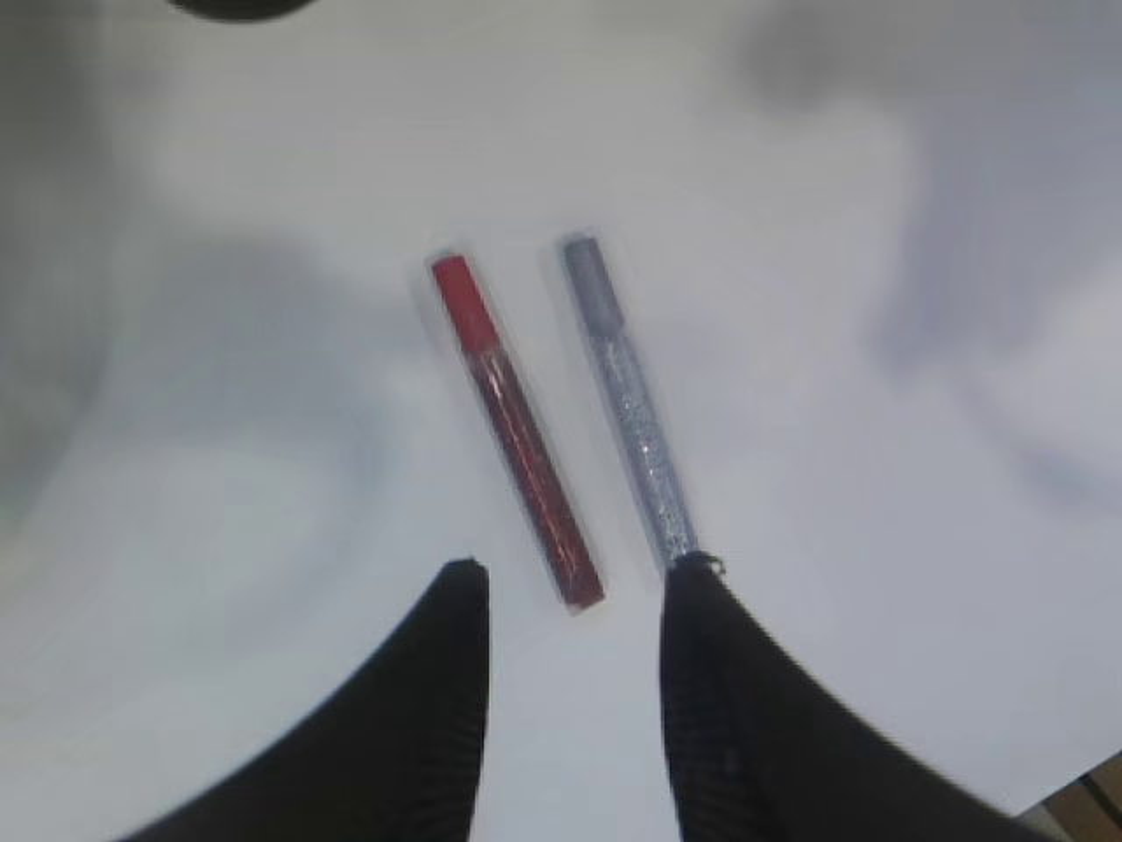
(1) Let's figure out how wide the silver-blue glue tube near (656, 483) is.
Solution: 15 millimeters
(2) Report the longest visible dimension of the silver-blue glue tube near (656, 483).
Solution: 120 millimeters
(3) What's the distance between the red glitter glue tube near (484, 355) and the silver-blue glue tube near (656, 483)?
Solution: 77 millimeters
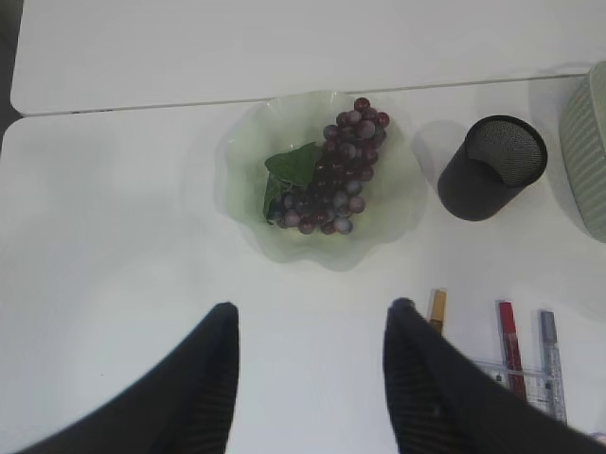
(4) Let's figure out how wide the green leaf near (294, 165) is.
Solution: 51 millimeters
(5) What's the distance between the green leaf near (294, 165) and the grape near (344, 226)?
Solution: 87 millimeters
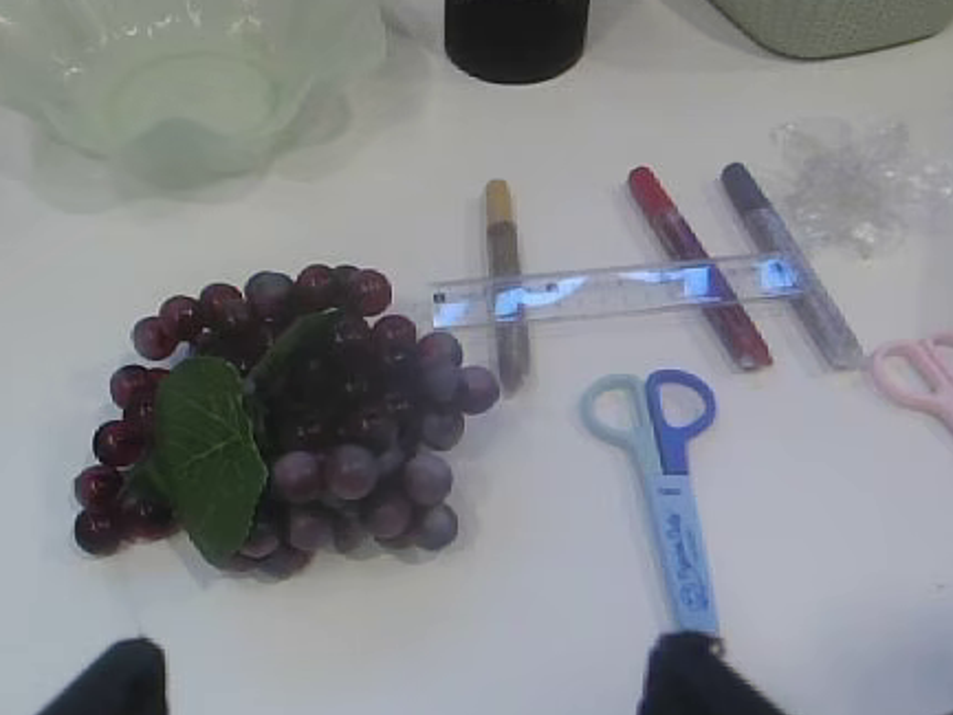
(6) What's the distance between the blue scissors handle near (672, 438) and the grape near (353, 471)?
Solution: 143 millimeters
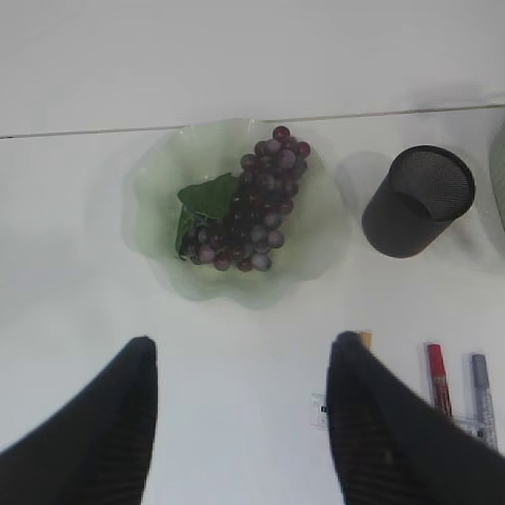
(7) What's the distance between the green leaf near (207, 199) and the grape near (261, 262)?
Solution: 86 millimeters
